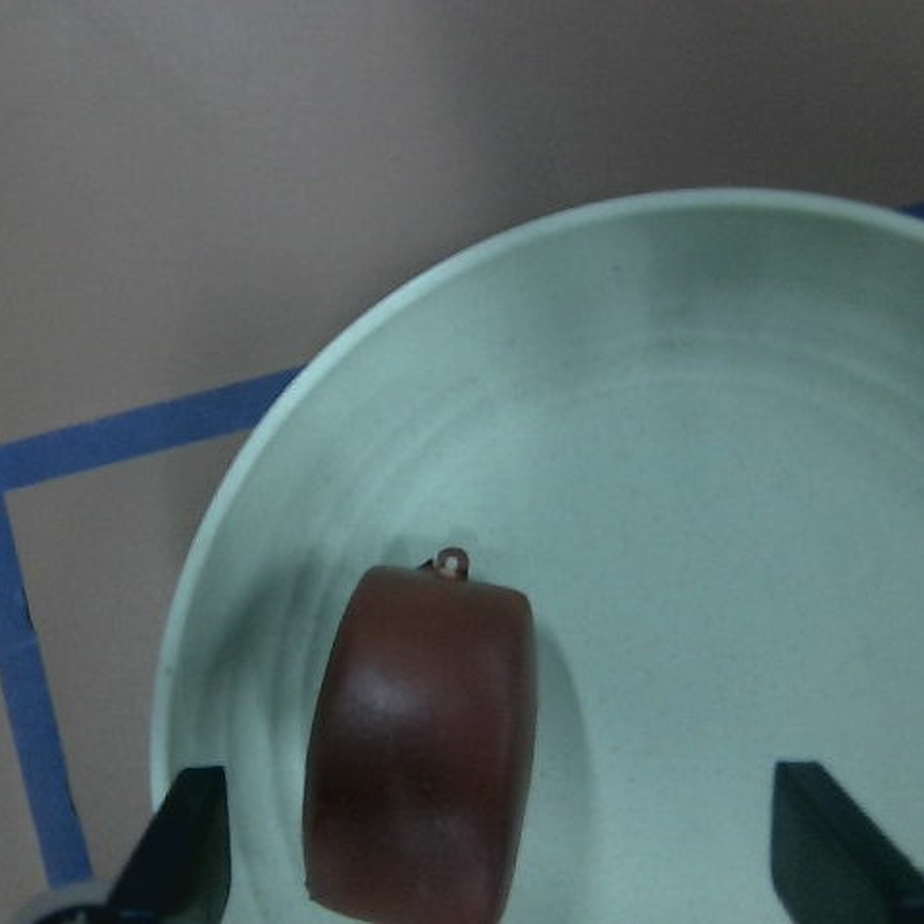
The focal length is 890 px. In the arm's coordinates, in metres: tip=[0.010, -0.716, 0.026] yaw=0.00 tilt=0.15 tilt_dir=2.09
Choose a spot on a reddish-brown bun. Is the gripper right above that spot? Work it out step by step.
Reddish-brown bun: pixel (420, 742)
Spot straight below the gripper: (493, 784)
Gap right in the image ≈ -0.011 m
Gap up in the image ≈ 0.012 m
Image right, in the arm's axes = (cos(yaw), sin(yaw)) = (cos(0.00), sin(0.00)) = (1.000, 0.000)
Image up, in the arm's axes = (-sin(yaw), cos(yaw)) = (0.000, 1.000)
Move = gap right * image right + gap up * image up = -0.011 * (1.000, 0.000) + 0.012 * (0.000, 1.000) = (-0.011, 0.012) m
Goal = tip + move = (0.010, -0.716) + (-0.011, 0.012) = (-0.001, -0.704) m
Distance to move = sqrt((-0.011)^2 + 0.012^2) = 0.016 m
Lined up (within 0.02 m)? 0.016 < 0.02, so yes
